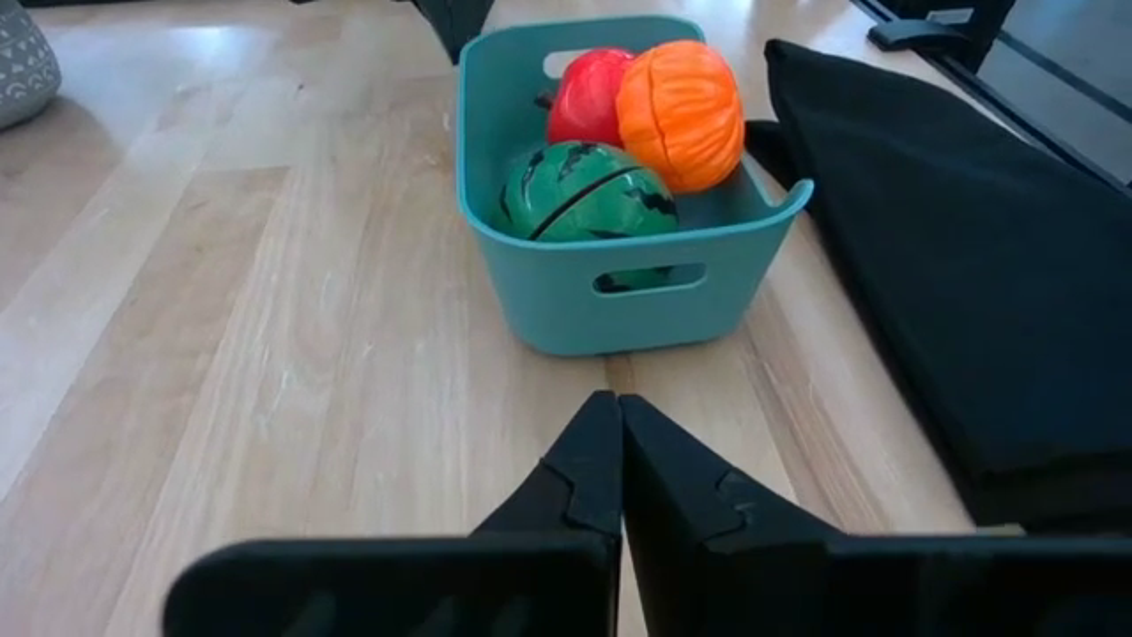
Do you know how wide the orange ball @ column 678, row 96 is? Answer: Around 42 millimeters.
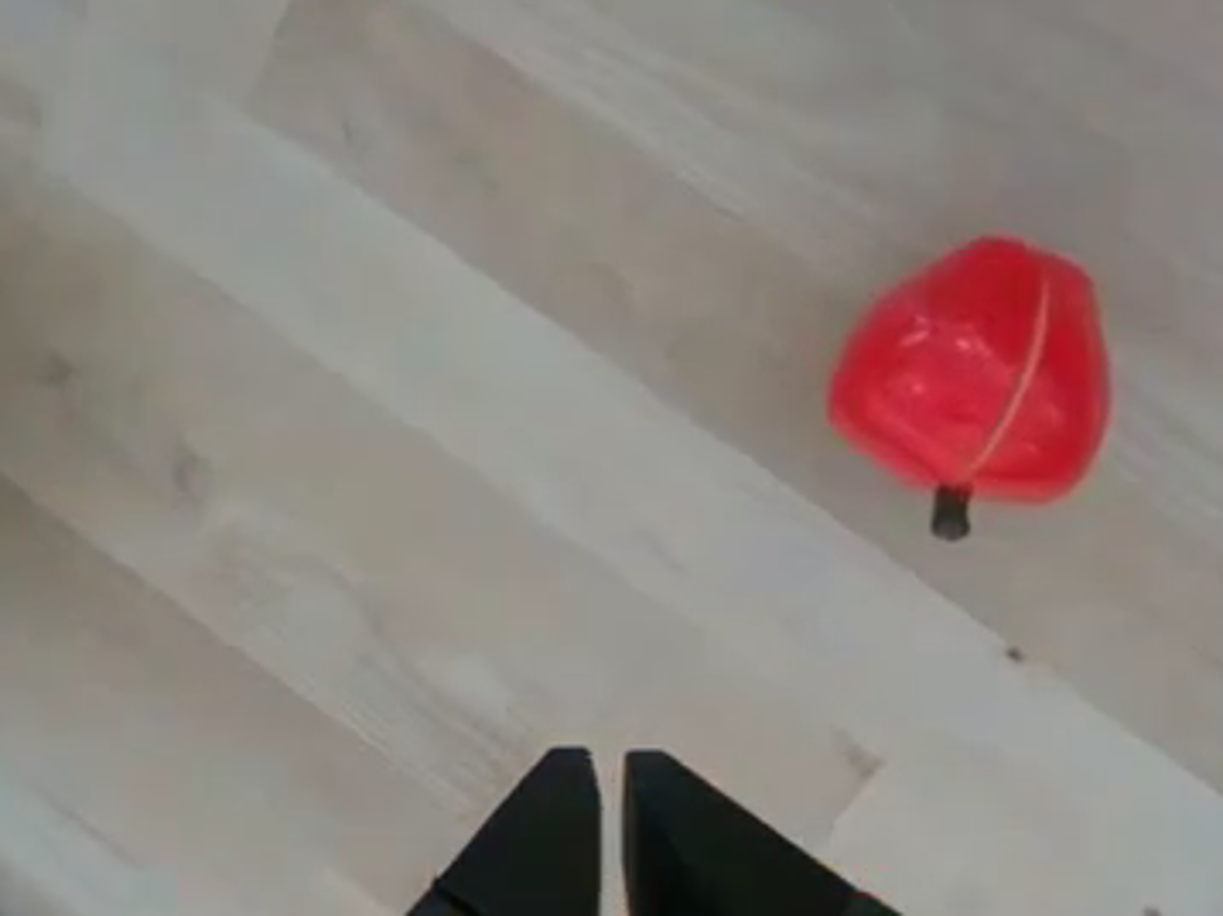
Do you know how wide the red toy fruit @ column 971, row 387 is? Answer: Around 55 millimeters.
